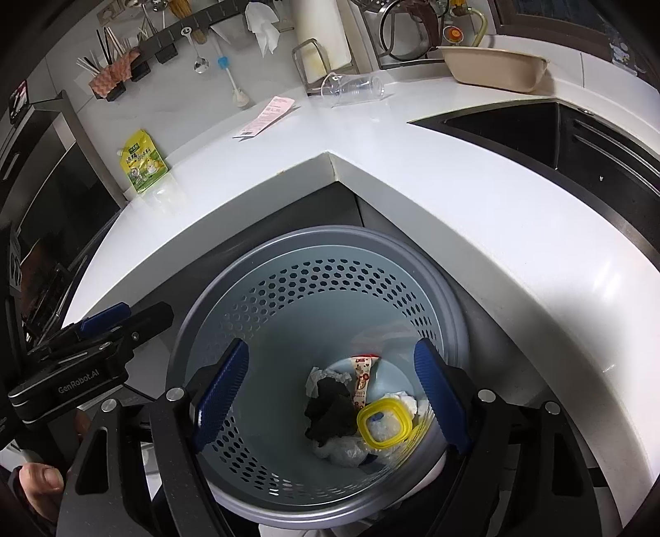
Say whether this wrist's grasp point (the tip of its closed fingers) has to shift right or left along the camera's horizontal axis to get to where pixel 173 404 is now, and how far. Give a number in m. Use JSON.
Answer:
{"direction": "left", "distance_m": 0.053}

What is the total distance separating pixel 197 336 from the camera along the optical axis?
244 millimetres

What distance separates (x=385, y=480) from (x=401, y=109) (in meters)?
0.386

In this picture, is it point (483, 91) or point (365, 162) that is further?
point (483, 91)

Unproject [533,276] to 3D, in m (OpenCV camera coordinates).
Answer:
(0.085, -0.002, 0.082)

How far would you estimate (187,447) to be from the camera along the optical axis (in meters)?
0.050

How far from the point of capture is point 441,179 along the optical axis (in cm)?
14.2

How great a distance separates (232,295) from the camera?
0.277m

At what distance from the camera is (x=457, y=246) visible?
11.8cm

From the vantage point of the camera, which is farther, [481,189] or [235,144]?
[235,144]

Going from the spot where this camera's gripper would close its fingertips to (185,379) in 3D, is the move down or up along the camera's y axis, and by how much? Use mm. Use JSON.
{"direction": "down", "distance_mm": 62}

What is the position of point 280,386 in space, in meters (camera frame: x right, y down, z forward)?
(-0.079, 0.161, 0.364)

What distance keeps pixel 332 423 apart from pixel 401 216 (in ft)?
0.997

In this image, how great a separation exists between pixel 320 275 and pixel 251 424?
0.207m

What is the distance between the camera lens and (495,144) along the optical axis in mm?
157

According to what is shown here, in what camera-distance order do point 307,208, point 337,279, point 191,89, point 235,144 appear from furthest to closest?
1. point 191,89
2. point 235,144
3. point 337,279
4. point 307,208

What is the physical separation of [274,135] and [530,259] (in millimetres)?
392

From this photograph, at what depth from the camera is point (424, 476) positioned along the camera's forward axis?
104 millimetres

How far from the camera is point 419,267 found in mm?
186

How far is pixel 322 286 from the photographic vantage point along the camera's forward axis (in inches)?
12.35

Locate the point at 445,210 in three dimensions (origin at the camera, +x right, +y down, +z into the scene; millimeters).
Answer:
(61, -38, 123)

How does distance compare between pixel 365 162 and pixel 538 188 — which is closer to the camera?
pixel 538 188

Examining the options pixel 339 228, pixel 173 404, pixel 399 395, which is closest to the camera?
pixel 173 404

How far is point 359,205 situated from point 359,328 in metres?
0.175

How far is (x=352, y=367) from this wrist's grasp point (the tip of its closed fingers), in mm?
296

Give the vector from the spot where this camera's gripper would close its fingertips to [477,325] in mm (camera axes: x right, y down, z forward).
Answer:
(98, -7, 21)

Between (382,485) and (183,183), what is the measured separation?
1.583ft
